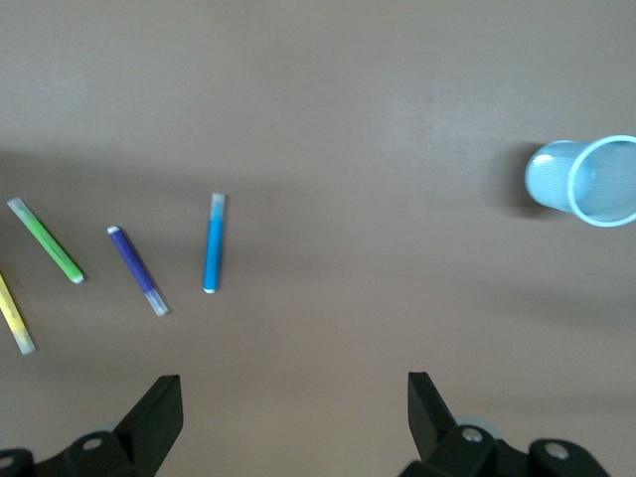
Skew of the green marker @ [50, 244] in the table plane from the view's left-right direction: 53 deg
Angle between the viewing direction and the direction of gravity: 13 deg
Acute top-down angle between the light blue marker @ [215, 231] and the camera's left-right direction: 82 deg
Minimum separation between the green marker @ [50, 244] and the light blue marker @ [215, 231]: 0.17 m
